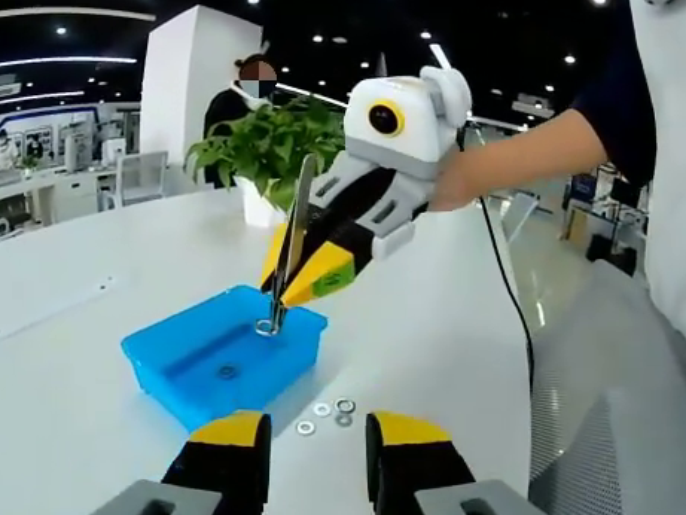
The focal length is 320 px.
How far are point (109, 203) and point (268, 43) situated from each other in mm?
3254

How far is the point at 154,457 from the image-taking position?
0.17 metres

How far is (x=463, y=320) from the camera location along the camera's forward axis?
0.44 metres

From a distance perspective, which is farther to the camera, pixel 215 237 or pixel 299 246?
pixel 215 237

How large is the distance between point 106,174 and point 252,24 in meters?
2.59

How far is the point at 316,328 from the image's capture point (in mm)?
290

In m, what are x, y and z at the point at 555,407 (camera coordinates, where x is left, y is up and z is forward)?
(-0.242, -0.160, 0.261)

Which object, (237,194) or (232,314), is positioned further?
(237,194)

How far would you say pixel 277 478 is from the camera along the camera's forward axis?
18.1cm

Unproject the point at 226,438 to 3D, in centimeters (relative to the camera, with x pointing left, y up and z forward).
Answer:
(3.4, -5.5, 7.9)

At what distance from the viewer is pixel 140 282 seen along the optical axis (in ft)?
1.39

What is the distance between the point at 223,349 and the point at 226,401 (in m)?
0.13

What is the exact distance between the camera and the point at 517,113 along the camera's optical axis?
4740 millimetres

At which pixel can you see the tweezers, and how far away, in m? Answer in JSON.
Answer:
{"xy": [296, 234], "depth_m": 0.189}

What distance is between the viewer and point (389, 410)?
0.866ft

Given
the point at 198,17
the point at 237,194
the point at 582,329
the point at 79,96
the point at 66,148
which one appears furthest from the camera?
the point at 79,96

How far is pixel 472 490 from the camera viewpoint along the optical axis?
0.05 meters

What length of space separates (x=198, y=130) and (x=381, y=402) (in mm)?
3377
